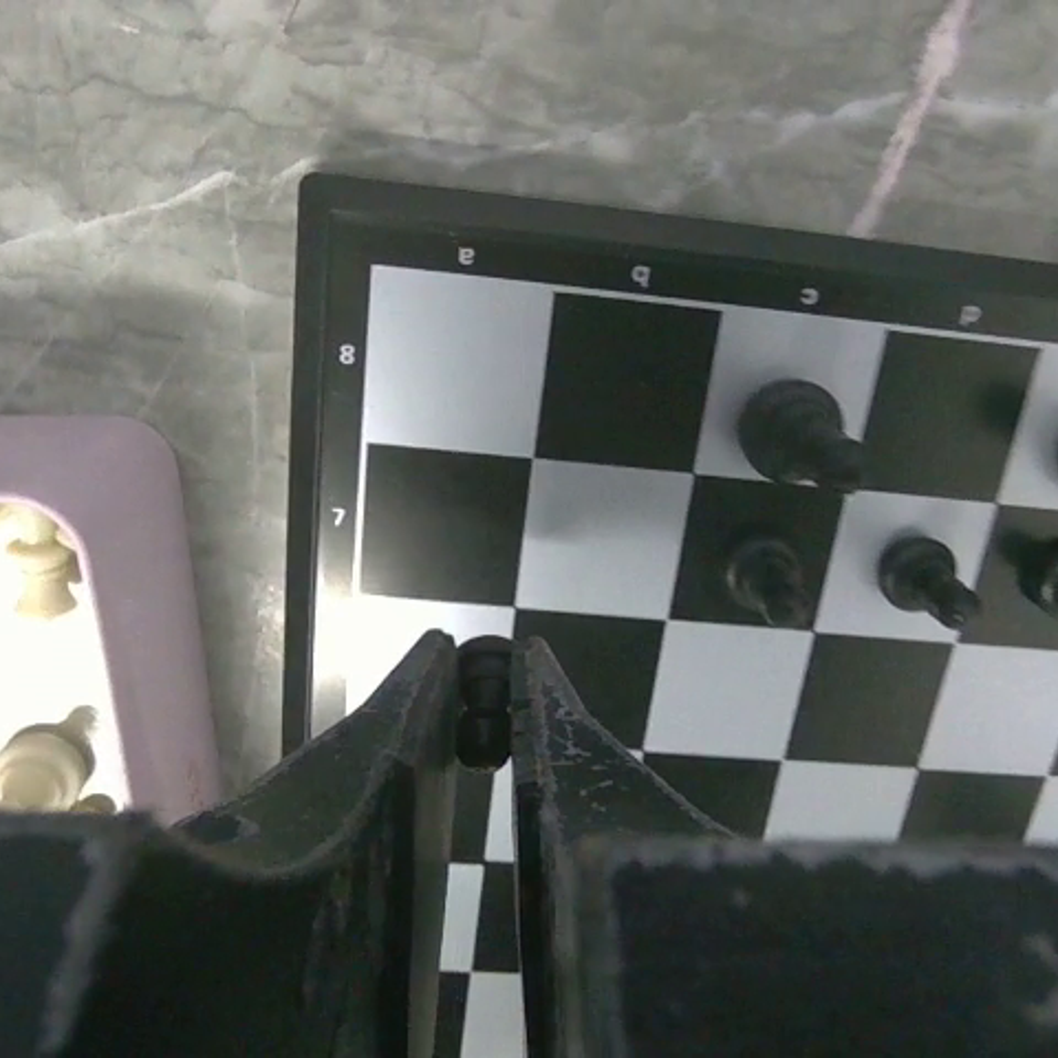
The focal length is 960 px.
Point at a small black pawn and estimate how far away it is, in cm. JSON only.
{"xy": [922, 585], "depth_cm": 18.6}
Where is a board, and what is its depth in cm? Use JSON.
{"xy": [545, 340], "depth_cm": 17.6}
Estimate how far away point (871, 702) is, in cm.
20.7
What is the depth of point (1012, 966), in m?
0.031
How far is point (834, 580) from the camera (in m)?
0.197
